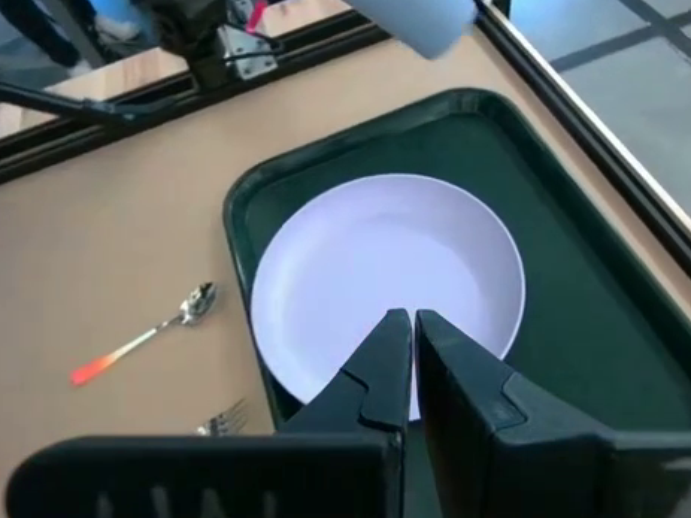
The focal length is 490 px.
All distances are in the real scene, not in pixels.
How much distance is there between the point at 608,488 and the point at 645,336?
1.473 ft

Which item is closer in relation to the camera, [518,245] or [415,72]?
[518,245]

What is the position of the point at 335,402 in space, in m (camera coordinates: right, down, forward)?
(-0.001, 0.019, 0.066)

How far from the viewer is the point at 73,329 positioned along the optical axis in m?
0.557

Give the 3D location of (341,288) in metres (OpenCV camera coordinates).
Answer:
(-0.004, 0.030, 0.491)

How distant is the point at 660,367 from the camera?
395 mm

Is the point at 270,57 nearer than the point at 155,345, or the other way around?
the point at 155,345

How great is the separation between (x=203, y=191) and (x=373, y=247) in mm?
250

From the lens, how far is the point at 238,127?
0.674m

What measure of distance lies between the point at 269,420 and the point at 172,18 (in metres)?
0.471

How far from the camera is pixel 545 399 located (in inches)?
2.61

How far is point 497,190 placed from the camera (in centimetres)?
52.5

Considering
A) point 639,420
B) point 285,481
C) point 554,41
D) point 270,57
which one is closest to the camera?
point 285,481

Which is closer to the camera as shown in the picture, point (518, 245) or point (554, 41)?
point (518, 245)

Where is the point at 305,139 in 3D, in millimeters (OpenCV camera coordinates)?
(-51, -155, 636)

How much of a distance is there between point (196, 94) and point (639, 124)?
149.4 centimetres

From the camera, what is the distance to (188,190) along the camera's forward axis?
24.84 inches

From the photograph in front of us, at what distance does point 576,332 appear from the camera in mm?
427

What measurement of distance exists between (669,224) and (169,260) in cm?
53.6

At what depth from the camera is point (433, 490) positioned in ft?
1.271

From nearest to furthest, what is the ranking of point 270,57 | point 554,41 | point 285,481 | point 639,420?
point 285,481
point 639,420
point 270,57
point 554,41

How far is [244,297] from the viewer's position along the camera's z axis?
1.665 ft

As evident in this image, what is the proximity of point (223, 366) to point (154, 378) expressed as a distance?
2.91 inches
